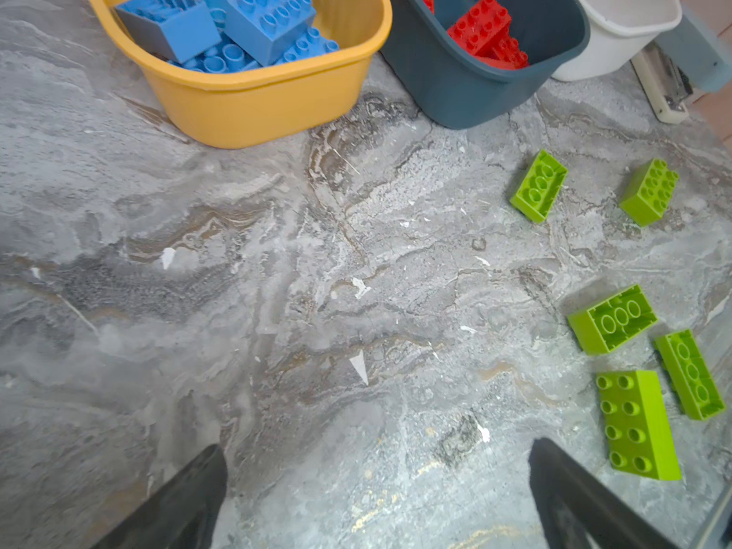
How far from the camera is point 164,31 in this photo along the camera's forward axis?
0.601ft

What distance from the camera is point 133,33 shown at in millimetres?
205

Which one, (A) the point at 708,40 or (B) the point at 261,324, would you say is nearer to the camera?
(B) the point at 261,324

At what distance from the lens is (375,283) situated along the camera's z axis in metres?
0.215

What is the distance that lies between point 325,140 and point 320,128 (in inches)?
0.42

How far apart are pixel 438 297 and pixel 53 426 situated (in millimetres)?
223

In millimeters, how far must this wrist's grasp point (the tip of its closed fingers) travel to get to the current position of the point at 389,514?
111

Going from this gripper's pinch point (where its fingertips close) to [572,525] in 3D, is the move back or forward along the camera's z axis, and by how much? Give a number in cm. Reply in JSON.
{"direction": "back", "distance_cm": 1.8}

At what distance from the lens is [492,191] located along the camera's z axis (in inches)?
10.44

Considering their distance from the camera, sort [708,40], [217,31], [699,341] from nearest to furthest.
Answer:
[217,31], [699,341], [708,40]

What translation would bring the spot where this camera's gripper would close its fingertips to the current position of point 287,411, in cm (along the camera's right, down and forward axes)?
(-4.8, 2.1, 8.6)

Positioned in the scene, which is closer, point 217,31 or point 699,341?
point 217,31

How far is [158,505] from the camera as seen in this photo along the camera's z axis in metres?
0.070

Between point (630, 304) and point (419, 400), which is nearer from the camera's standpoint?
point (419, 400)

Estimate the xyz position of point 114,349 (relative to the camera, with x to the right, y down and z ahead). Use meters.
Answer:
(-0.135, 0.038, 0.171)

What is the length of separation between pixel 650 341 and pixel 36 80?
1.601ft

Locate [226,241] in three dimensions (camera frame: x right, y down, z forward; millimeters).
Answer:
(-89, -19, 202)

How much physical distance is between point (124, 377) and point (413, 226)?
197 mm

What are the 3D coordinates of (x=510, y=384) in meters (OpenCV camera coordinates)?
(0.104, 0.074, 0.214)

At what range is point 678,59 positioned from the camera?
340mm

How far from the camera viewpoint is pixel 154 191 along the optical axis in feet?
0.663

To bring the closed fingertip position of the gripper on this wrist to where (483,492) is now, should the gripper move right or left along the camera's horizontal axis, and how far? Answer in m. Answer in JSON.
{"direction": "right", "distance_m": 0.071}

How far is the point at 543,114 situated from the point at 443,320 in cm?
24.4

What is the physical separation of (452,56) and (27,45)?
27.9 centimetres

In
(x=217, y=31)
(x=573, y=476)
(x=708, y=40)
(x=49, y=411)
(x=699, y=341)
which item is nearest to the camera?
(x=573, y=476)

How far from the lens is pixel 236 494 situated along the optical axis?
162mm

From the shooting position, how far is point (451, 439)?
19.4 cm
